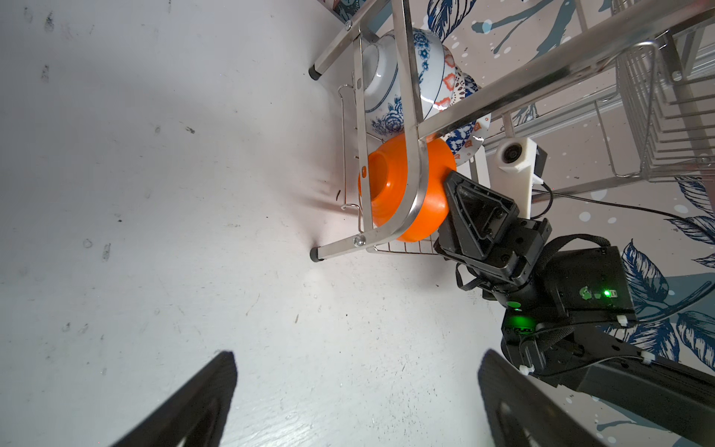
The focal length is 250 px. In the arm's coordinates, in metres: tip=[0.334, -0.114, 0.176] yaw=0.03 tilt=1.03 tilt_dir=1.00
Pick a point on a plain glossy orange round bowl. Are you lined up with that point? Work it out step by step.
Plain glossy orange round bowl: at (391, 181)
Where the gripper would land if lowered straight down: (215, 334)
Gap right in the image: about 0.091 m
Gap up in the image: about 0.118 m
Image right, in the arm's axes = (cos(yaw), sin(yaw)) = (cos(0.03), sin(0.03)) = (1.000, 0.030)
Image up, in the arm's axes = (-sin(yaw), cos(yaw)) = (-0.030, 1.000)
Move = gap right * image right + gap up * image up = 0.091 * (1.000, 0.030) + 0.118 * (-0.030, 1.000) = (0.087, 0.121) m
Goal = tip + move = (0.334, -0.114) + (0.087, 0.121) = (0.421, 0.007) m
Distance to move = sqrt(0.087^2 + 0.121^2) = 0.149 m
Lined up (within 0.02 m)? 0.149 >= 0.02, so no
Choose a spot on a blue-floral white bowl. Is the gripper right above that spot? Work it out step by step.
Blue-floral white bowl: at (381, 69)
Where the gripper would land if lowered straight down: (215, 334)
Gap right in the image: about 0.081 m
Gap up in the image: about 0.230 m
Image right, in the arm's axes = (cos(yaw), sin(yaw)) = (cos(0.03), sin(0.03)) = (1.000, 0.030)
Image up, in the arm's axes = (-sin(yaw), cos(yaw)) = (-0.030, 1.000)
Move = gap right * image right + gap up * image up = 0.081 * (1.000, 0.030) + 0.230 * (-0.030, 1.000) = (0.074, 0.232) m
Goal = tip + move = (0.334, -0.114) + (0.074, 0.232) = (0.408, 0.118) m
Distance to move = sqrt(0.074^2 + 0.232^2) = 0.244 m
Lined up (within 0.02 m)? 0.244 >= 0.02, so no
